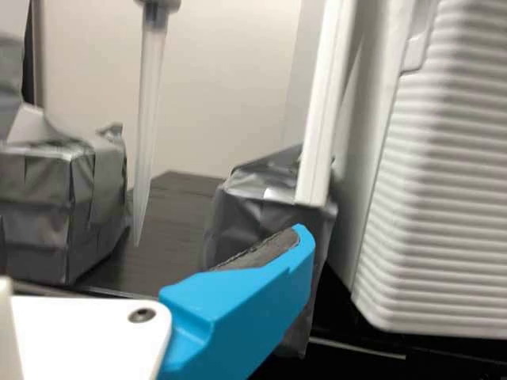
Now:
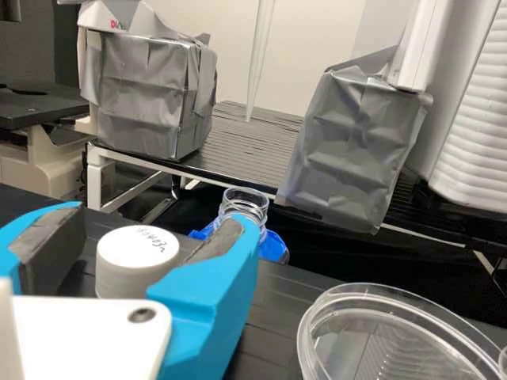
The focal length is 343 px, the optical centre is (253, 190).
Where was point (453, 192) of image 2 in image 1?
[374, 317]
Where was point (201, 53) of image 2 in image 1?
[96, 157]
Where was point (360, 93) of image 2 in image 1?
[258, 207]
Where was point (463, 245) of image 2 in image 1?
[404, 357]
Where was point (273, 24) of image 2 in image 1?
[210, 95]
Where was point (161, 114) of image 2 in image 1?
[44, 233]
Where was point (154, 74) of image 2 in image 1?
[34, 190]
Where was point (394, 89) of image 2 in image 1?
[293, 203]
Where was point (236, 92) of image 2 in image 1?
[179, 161]
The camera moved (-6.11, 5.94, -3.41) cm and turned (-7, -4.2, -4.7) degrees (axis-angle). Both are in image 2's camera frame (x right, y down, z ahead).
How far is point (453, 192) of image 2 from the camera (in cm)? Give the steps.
Same point in image 1: (374, 317)
Lens distortion: small
Corrected for the turn = (374, 317) rotated by (7, 4.2, 4.7) degrees = (389, 284)
Shift in y = 284 − 192 = 92 px
Pixels from centre = 284 − 190 = 94 px
Depth = (focal length × move down − pixels from centre × move ahead) ÷ shift = (343 × 5.94 − 94 × (-3.41)) ÷ 92 = (2037.42 − (-320.54)) ÷ 92 = 2357.96 ÷ 92 = 25.6 cm
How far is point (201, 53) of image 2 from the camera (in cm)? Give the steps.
Same point in image 1: (96, 157)
Lens distortion: small
Corrected for the turn = (96, 157) rotated by (7, 4.2, 4.7) degrees = (127, 104)
Shift in x = 127 − 201 = -74 px
Pixels from centre = 127 − 253 = -126 px
Depth = (focal length × move right − pixels from centre × move ahead) ÷ shift = (343 × (-6.11) − (-126) × (-3.41)) ÷ (-74) = (-2095.73 − 429.66) ÷ (-74) = -2525.39 ÷ (-74) = 34.1 cm
